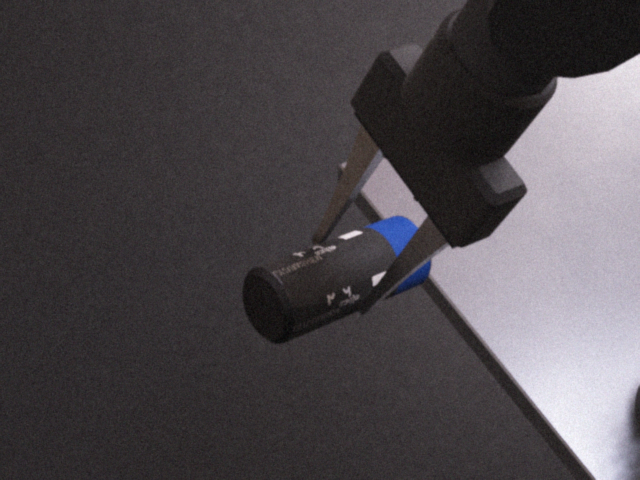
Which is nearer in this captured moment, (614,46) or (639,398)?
(614,46)

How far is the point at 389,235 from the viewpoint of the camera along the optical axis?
0.815 meters

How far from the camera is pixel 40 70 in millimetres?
2056

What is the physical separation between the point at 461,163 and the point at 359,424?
3.594ft

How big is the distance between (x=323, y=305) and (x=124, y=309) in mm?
1083

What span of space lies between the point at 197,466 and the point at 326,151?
58.8cm

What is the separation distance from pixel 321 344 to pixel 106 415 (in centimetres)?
33.5

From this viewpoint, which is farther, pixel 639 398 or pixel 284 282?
pixel 639 398

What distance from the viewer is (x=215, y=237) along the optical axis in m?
1.881

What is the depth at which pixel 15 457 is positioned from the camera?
1677mm

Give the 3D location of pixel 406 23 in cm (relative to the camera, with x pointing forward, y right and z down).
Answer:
(213.4, 15.6, -39.2)

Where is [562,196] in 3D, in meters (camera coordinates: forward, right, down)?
(1.056, 0.217, -0.039)

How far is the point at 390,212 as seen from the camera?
1043 mm

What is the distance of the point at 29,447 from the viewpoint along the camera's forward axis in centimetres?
168.6

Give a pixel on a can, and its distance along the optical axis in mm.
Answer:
[326, 280], 772 mm

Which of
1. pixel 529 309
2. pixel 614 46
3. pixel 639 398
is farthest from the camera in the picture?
pixel 529 309

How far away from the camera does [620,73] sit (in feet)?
3.721

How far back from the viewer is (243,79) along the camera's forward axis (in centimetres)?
205.6
